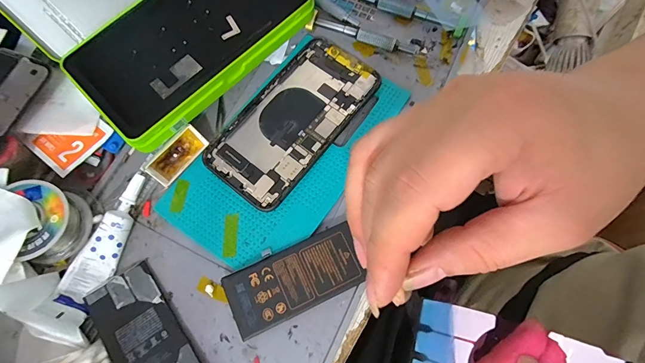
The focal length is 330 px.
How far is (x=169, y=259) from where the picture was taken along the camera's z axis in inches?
9.75

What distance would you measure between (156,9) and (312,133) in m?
0.172

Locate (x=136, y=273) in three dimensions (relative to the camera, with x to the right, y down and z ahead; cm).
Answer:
(-13.5, 6.7, 24.0)

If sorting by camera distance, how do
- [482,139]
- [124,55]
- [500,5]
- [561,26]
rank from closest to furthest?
1. [482,139]
2. [124,55]
3. [500,5]
4. [561,26]

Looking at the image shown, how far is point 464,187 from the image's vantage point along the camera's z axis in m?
0.107

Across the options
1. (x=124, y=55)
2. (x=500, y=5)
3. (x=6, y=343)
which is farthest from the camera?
(x=500, y=5)

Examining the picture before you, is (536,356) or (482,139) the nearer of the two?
(482,139)

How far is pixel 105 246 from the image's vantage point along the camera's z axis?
0.239m

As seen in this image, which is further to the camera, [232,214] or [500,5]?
[500,5]

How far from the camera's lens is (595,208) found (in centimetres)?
11.7

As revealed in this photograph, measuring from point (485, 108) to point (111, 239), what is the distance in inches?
9.99

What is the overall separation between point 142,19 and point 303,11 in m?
0.135

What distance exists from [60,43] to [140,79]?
2.92 inches

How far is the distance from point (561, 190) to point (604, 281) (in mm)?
255

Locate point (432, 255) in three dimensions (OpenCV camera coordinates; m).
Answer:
(0.045, 0.031, 0.137)

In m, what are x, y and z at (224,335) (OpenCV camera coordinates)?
(-0.068, 0.107, 0.230)

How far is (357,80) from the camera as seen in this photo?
27.6 cm

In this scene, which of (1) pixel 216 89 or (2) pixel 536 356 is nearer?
(2) pixel 536 356

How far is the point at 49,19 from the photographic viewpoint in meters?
0.262

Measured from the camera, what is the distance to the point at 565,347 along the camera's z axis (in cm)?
16.5

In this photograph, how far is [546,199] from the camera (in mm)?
120

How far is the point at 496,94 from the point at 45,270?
0.305m

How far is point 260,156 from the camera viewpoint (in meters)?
0.262
